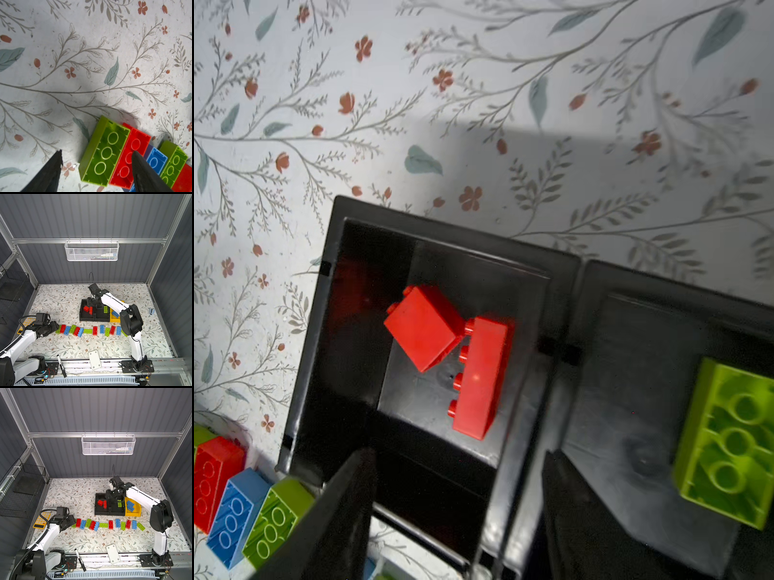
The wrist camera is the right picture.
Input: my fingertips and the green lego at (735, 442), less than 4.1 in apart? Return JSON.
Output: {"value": false}
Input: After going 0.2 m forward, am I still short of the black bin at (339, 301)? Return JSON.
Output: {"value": false}
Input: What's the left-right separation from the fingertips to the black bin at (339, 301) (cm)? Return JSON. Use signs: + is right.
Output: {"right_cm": -6.6}
